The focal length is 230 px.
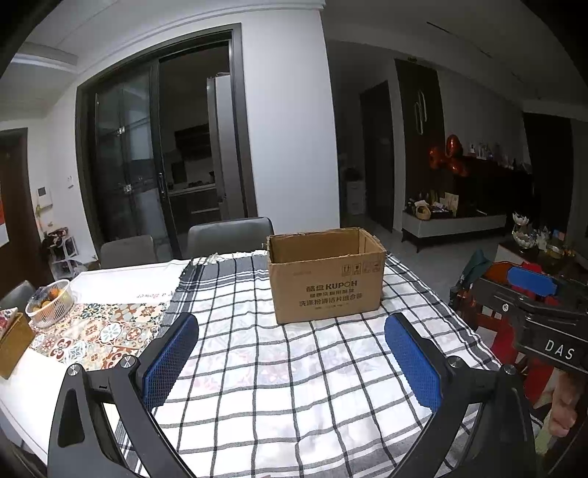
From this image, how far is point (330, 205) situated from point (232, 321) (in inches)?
51.01

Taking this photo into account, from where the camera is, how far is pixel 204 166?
3.467m

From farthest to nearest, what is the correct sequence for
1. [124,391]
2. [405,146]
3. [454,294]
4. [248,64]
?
[405,146], [248,64], [454,294], [124,391]

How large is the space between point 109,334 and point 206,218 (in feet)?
10.601

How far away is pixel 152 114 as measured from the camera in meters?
1.248

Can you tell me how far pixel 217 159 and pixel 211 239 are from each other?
103.2 cm

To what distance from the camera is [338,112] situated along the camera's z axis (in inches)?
128.00

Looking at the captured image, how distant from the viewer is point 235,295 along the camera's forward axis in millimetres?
588

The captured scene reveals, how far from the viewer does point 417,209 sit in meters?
2.179

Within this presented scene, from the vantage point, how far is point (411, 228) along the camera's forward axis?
2341 mm

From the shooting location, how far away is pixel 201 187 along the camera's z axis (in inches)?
127.84

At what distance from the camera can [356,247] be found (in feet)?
1.854

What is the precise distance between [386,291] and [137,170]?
186.7cm

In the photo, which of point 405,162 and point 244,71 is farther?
point 405,162

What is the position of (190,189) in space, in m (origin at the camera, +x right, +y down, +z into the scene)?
(-1.592, -0.966, 3.243)

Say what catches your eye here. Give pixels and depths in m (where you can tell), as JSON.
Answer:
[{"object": "open brown cardboard box", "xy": [325, 279], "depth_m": 0.428}, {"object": "checked tablecloth", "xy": [276, 374], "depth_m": 0.349}, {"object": "patterned runner", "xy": [103, 331]}]

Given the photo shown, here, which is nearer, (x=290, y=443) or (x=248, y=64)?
(x=290, y=443)

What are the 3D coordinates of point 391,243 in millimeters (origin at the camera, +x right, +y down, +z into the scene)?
(1218, -75, 2552)
